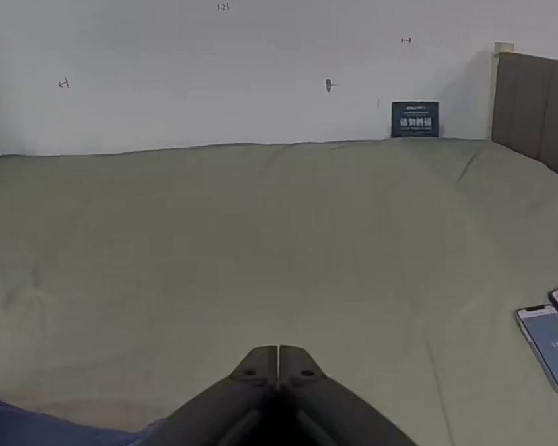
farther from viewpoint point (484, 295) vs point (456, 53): Point (456, 53).
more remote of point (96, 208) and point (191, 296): Point (96, 208).
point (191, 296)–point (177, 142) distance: 883 millimeters.
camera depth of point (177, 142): 1283 millimeters.
